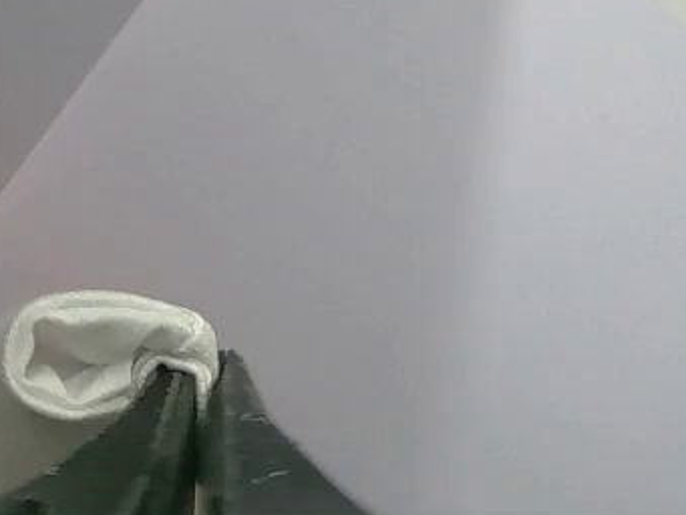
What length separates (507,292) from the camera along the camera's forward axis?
2.677ft

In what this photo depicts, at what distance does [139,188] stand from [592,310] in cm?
49.4

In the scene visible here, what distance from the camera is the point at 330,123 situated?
0.83 m

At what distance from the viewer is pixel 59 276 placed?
899mm

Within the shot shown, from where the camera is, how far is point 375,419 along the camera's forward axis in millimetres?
845

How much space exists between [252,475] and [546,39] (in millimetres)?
781

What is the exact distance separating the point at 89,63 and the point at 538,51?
0.48m

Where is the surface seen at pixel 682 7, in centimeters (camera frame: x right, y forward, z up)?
(34.0, 84.5, 25.3)

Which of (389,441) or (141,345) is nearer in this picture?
(141,345)

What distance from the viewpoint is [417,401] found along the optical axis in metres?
0.84

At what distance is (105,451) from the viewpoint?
9.1 cm

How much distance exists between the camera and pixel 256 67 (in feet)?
2.76

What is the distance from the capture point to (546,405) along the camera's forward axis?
2.676 feet

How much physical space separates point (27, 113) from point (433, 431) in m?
0.55

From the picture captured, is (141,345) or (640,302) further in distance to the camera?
(640,302)

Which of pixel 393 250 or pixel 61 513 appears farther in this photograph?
pixel 393 250

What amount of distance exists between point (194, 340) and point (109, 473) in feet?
0.18

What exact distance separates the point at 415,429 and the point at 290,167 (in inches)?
12.02

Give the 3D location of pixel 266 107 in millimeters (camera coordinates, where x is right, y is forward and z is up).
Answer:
(-83, 843, 160)

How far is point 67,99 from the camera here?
2.875ft

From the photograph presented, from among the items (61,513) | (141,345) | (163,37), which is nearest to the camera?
(61,513)

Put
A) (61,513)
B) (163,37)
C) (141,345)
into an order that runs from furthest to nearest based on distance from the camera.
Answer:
1. (163,37)
2. (141,345)
3. (61,513)

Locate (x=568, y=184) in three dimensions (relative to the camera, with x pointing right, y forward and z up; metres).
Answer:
(0.217, 0.803, 0.071)
